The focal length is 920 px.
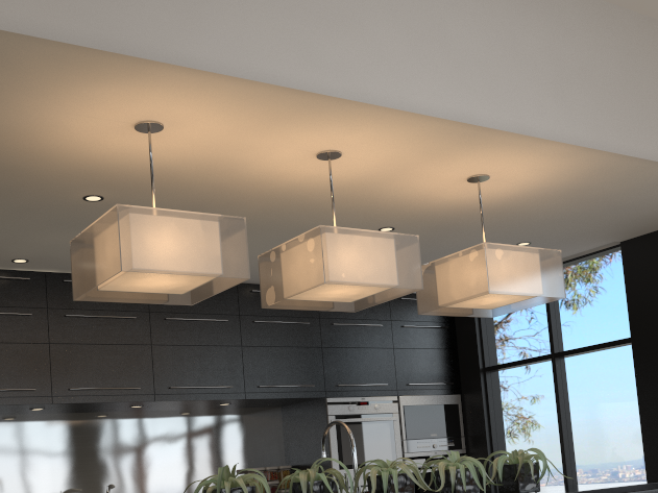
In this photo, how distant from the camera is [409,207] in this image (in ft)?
17.8

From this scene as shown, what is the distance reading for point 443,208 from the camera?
551 cm

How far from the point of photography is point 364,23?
4.01 metres

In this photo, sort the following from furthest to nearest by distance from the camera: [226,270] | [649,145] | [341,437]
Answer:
[341,437] > [649,145] > [226,270]

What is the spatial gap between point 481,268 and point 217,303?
2792 mm

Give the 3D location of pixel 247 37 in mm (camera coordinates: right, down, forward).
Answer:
(-307, -781, 3657)

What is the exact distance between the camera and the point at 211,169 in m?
4.53

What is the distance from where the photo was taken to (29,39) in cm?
318

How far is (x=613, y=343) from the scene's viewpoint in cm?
670

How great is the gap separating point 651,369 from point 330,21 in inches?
148

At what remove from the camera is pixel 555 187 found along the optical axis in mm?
5262

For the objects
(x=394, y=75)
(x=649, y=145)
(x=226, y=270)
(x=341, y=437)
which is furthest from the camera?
(x=341, y=437)

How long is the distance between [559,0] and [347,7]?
1360mm

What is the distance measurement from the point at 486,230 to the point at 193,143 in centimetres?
252

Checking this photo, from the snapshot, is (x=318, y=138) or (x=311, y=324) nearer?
(x=318, y=138)

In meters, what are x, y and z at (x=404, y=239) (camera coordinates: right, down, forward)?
(0.34, -0.03, 4.23)

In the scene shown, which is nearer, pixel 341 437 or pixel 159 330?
pixel 159 330

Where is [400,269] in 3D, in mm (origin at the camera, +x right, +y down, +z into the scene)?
(324, 105, 4177)

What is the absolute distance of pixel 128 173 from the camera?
4490 mm

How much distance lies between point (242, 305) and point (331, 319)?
2.62 feet

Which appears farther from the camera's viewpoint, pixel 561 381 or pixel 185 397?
pixel 561 381

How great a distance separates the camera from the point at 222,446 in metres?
7.28

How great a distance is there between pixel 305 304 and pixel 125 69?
1515mm
